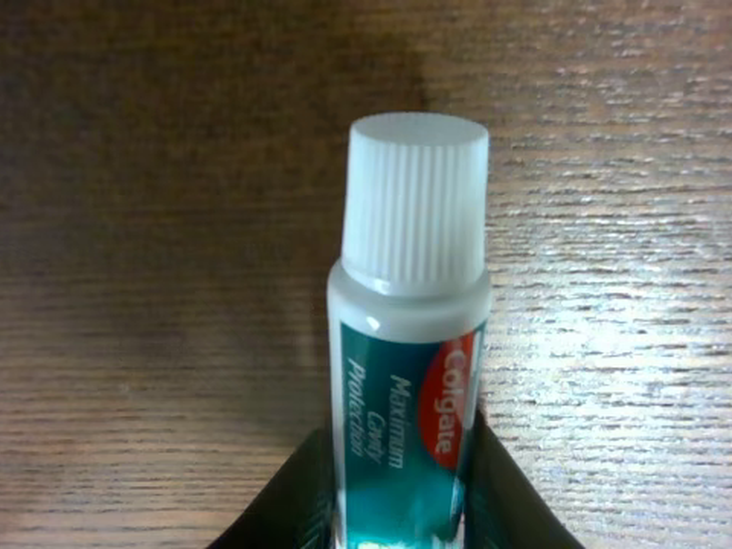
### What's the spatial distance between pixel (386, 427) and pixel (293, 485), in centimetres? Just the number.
1.6

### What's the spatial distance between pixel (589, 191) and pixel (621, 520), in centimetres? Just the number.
7.8

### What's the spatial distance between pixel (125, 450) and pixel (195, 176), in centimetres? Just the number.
6.3

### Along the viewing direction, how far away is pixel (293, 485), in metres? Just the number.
0.071

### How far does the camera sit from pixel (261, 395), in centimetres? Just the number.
9.4

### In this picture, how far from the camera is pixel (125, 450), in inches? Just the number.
4.1

